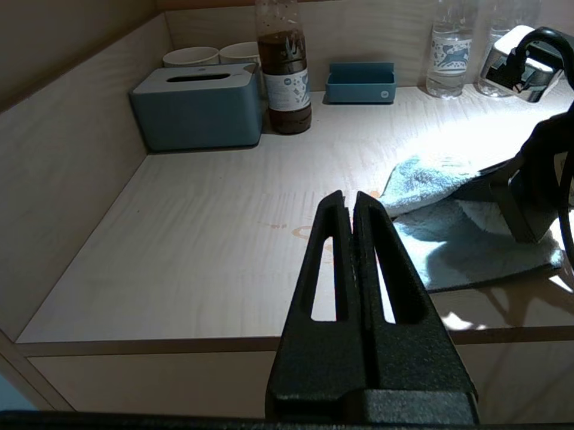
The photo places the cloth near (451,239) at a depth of thirty-eight centimetres.
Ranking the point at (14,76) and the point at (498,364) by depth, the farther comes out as the point at (14,76).
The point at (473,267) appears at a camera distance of thirty-four centimetres.
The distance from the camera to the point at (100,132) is forty-seven centimetres.
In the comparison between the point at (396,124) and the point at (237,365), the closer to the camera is the point at (237,365).
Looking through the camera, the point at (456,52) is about sixty centimetres away.
